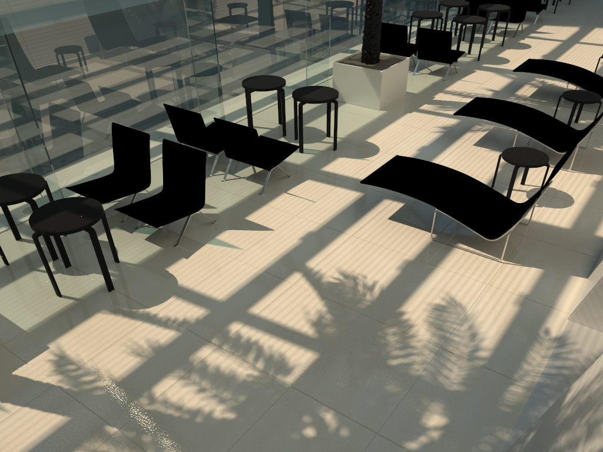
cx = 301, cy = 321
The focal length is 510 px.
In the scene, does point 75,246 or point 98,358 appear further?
point 75,246

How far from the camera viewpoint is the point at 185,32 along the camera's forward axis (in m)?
7.21

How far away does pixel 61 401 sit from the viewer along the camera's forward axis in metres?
4.19

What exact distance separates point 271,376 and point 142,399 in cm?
107

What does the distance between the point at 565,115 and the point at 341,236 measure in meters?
5.47

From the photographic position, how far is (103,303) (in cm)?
514

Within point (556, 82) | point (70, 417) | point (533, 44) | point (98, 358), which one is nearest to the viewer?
point (70, 417)

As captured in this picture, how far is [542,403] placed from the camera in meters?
4.10

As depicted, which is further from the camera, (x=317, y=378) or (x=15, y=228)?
(x=15, y=228)

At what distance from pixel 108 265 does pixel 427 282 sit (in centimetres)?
344

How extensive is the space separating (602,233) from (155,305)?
509 cm

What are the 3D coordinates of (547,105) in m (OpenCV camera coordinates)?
(4.37, -3.85, 9.13)

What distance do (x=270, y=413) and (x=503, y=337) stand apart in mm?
2248

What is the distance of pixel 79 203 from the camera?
5.10 metres

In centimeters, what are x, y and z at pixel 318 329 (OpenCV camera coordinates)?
(16, 7, 480)

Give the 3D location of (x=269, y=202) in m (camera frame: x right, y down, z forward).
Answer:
(-0.41, -1.53, 6.62)

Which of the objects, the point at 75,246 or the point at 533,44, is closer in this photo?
the point at 75,246

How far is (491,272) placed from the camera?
542 centimetres

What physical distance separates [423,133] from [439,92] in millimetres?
2096

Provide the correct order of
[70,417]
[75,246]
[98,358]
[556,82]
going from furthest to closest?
[556,82] → [75,246] → [98,358] → [70,417]

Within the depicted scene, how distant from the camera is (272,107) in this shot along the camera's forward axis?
924 cm

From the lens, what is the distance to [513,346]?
4580 millimetres

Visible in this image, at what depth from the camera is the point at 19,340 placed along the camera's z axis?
4747 mm
